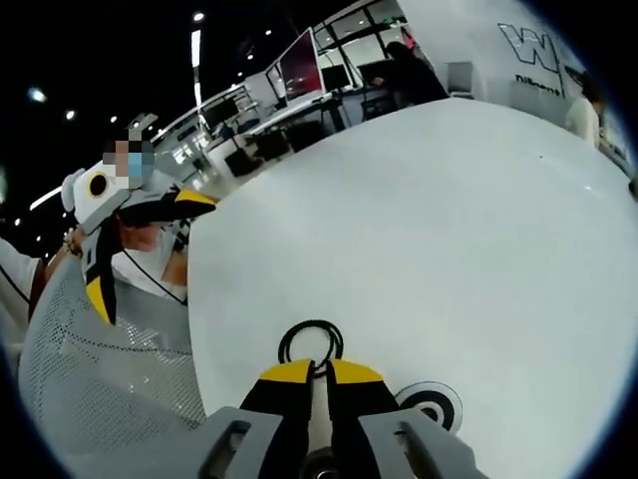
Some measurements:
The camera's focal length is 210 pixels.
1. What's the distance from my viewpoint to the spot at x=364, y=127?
Roughly 46.5 centimeters.
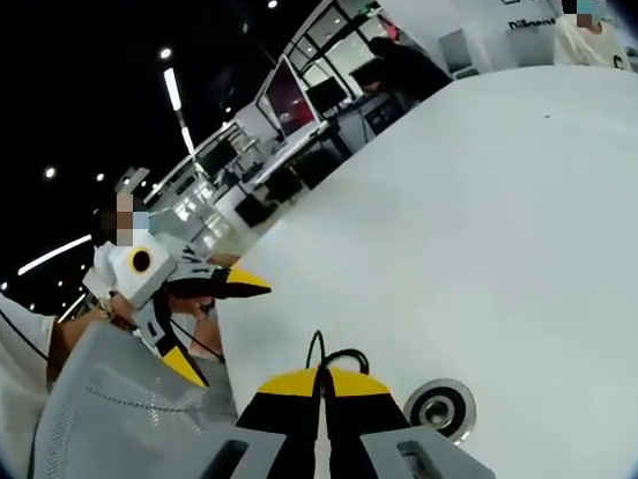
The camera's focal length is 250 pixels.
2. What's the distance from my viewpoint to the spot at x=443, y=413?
Roughly 8.8 centimeters.
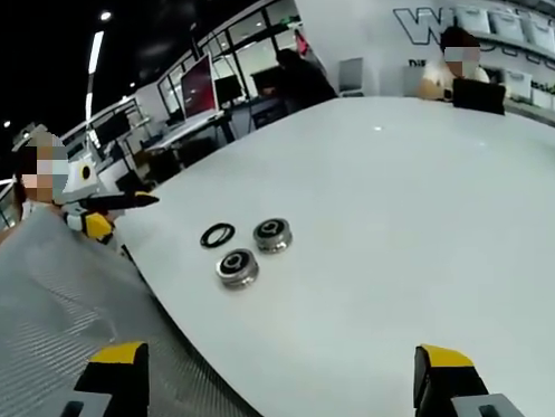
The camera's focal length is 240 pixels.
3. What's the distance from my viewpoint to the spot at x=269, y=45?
Roughly 290.8 centimeters.
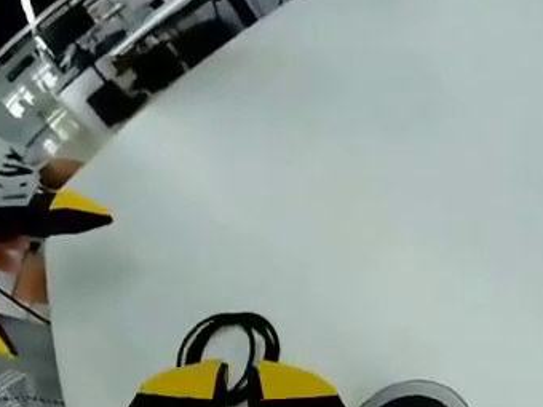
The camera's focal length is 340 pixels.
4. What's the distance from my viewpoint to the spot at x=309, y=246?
Roughly 16.5 centimeters.
